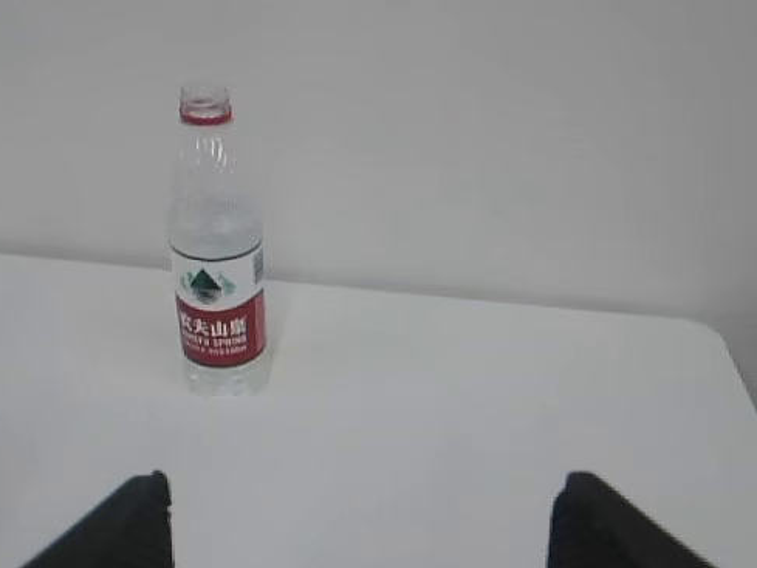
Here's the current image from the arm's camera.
| the bottle at (214, 215) lateral position vs fingertips | 3.3 inches left |
| fingertip-to-red label at (228, 336) distance | 16.7 inches |
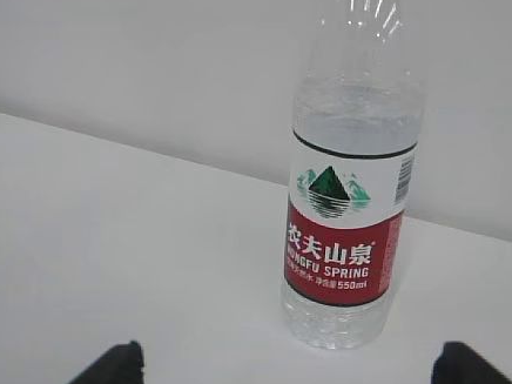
| the bottle at (359, 98) lateral position vs fingertips | 1.5 inches right |
| fingertip-to-red label at (336, 265) distance | 7.1 inches |
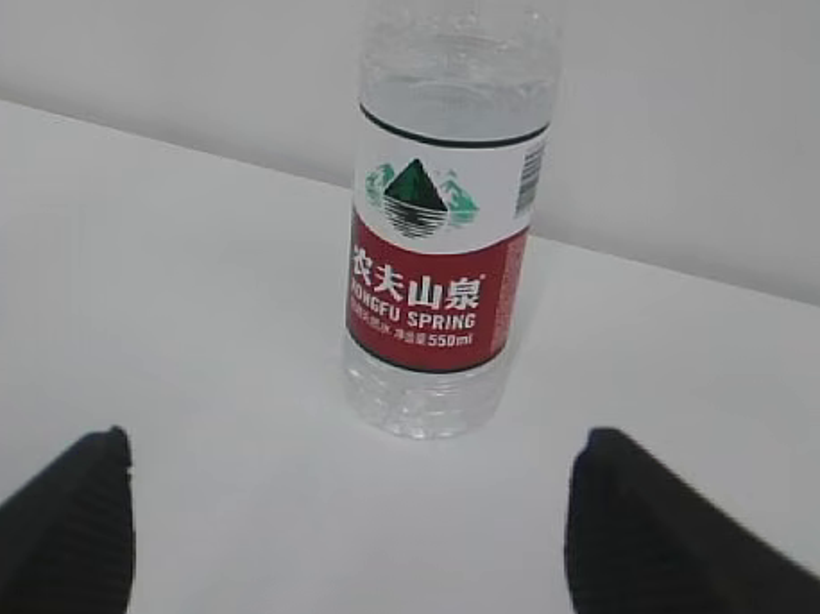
| the bottle at (461, 47) lateral position vs fingertips | 1.5 inches right |
| fingertip-to-red label at (428, 312) distance | 7.1 inches |
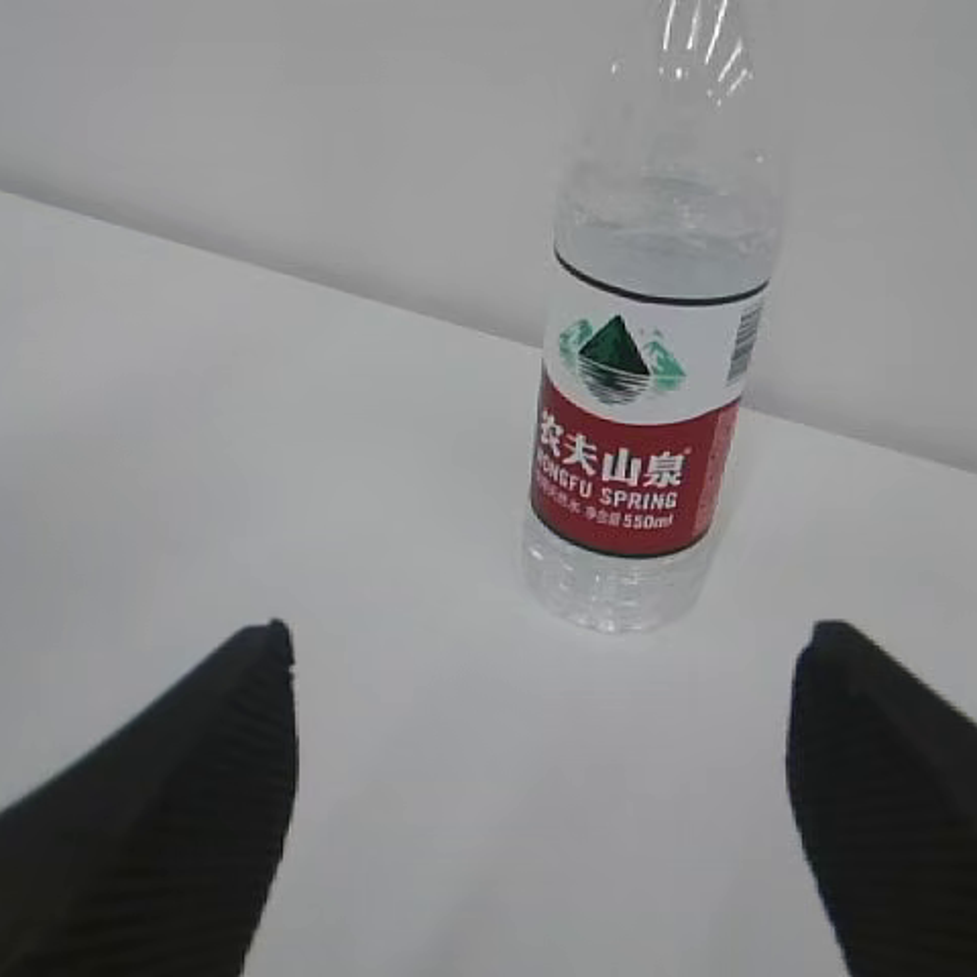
| the red label at (621, 489) lateral position vs fingertips | 1.1 inches right |
| fingertip-to-bottle at (668, 202) distance | 6.8 inches |
